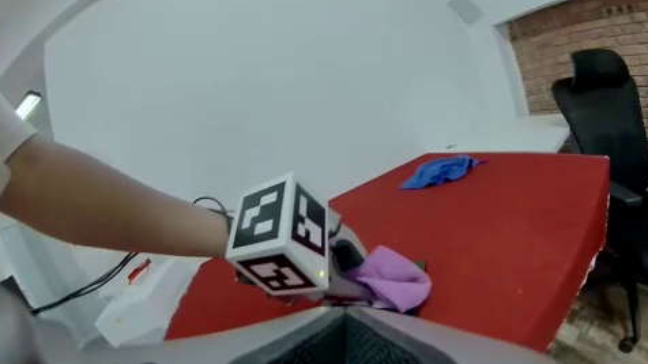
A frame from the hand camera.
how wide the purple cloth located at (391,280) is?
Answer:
~0.065 m
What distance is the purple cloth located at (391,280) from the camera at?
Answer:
~0.258 m
